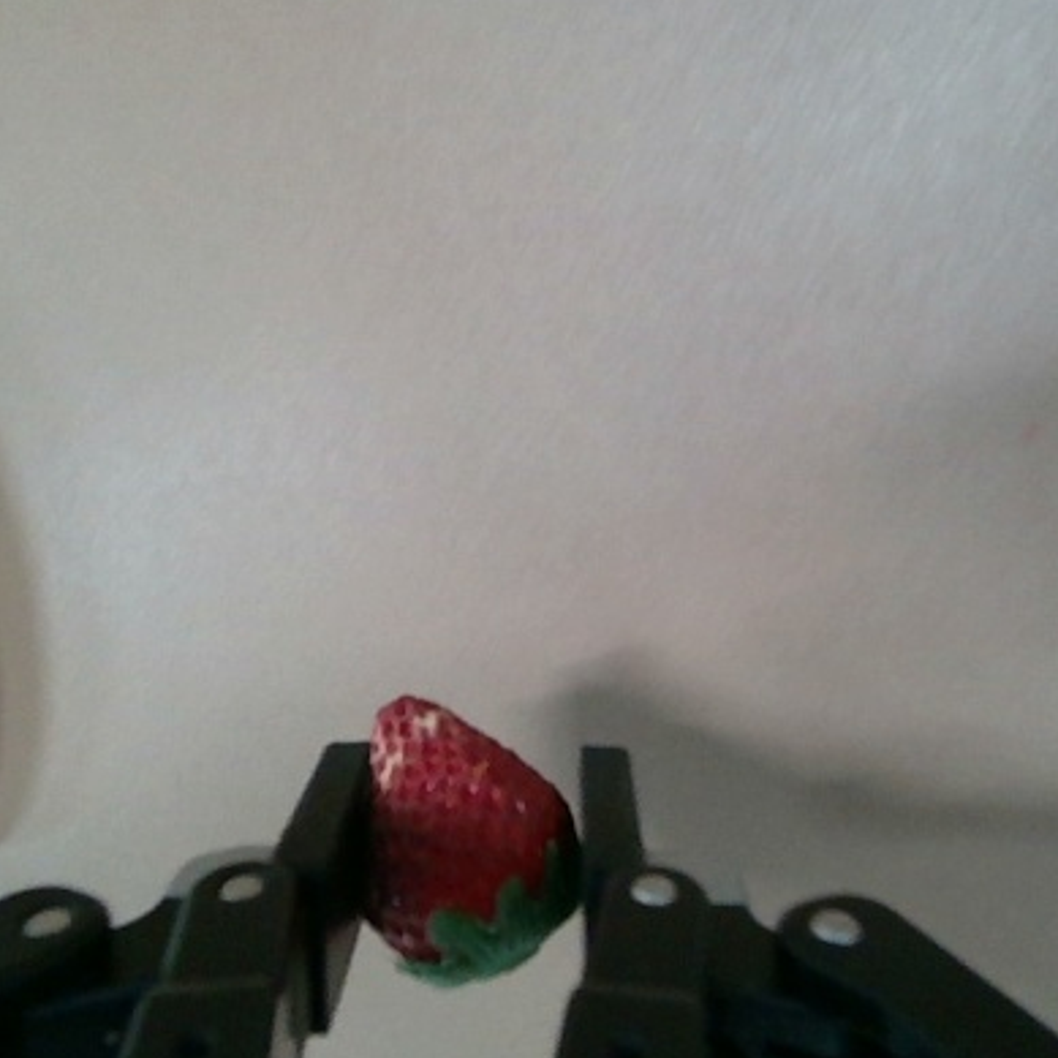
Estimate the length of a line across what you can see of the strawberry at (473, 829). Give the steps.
Physical size: about 3.1 cm
Endpoints: (469, 981), (477, 731)
Size in the image = sqrt((477 - 469)^2 + (981 - 731)^2) = 250 px
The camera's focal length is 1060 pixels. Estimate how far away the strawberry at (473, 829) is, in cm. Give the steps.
Depth = focal length * physical size / size in the image = 1060 * 3.1 / 250 = 13.1 cm
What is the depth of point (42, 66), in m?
0.229
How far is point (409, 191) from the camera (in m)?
0.178
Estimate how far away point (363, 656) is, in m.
0.205
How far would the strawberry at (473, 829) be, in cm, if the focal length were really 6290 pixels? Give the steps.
Depth = focal length * physical size / size in the image = 6290 * 3.1 / 250 = 78.0 cm
